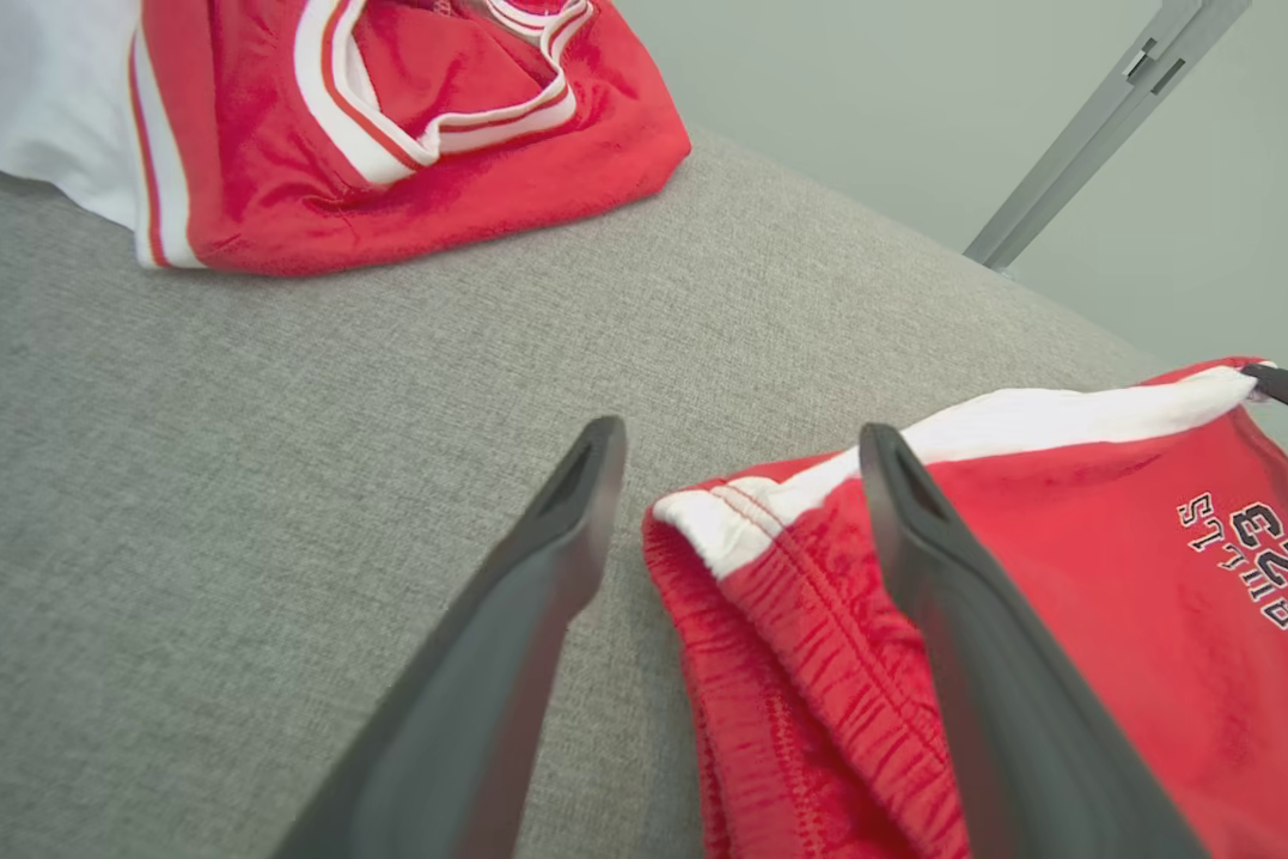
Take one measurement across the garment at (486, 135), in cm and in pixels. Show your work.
Real size ≈ 18.9 cm
Opposite edges: (136, 135), (687, 135)
Size in pixels = 687 - 136 = 551 px
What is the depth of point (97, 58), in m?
0.14
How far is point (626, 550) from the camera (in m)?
0.15
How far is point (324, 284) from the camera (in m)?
0.16
